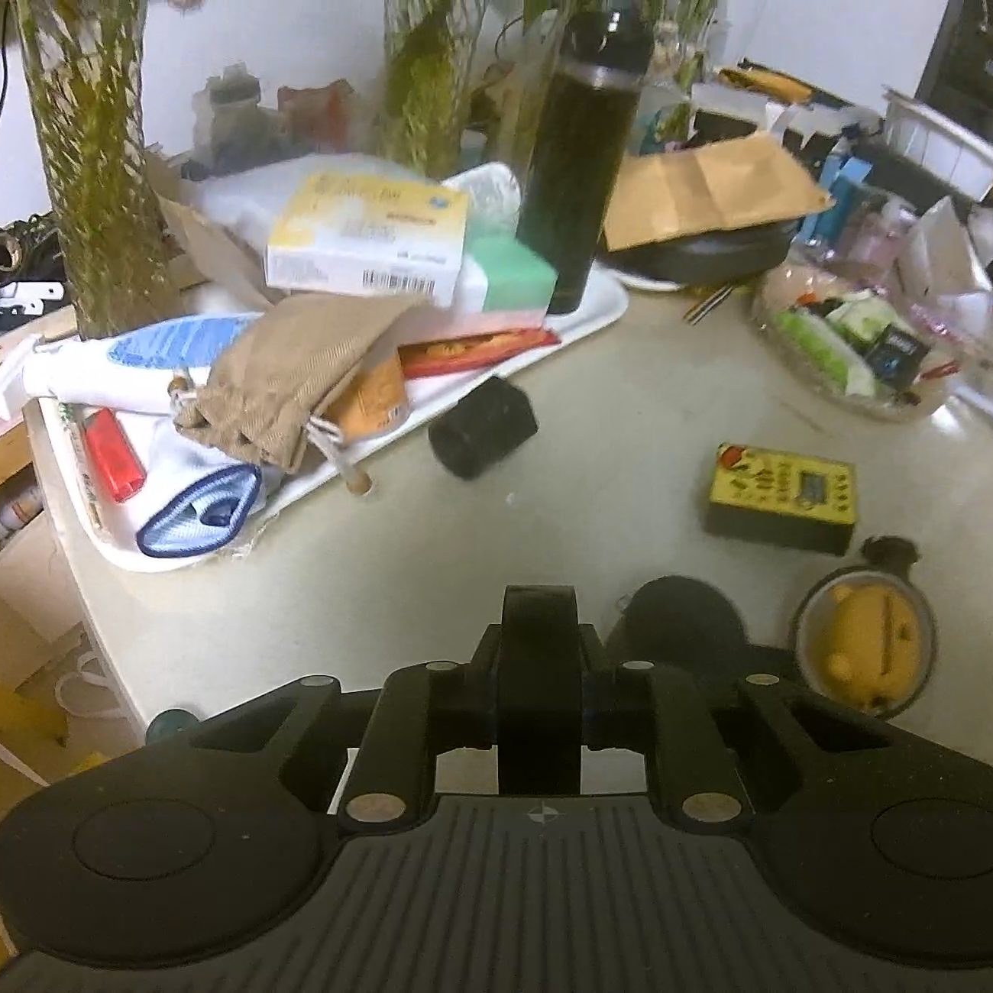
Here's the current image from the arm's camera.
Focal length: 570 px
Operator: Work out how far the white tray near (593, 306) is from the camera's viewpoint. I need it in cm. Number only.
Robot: 43.8
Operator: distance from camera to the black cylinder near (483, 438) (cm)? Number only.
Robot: 29.2
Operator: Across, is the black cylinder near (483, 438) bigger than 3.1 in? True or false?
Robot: false
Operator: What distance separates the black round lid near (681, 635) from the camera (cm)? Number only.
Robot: 22.9
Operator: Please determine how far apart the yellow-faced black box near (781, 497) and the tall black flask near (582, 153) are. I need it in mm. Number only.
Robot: 262
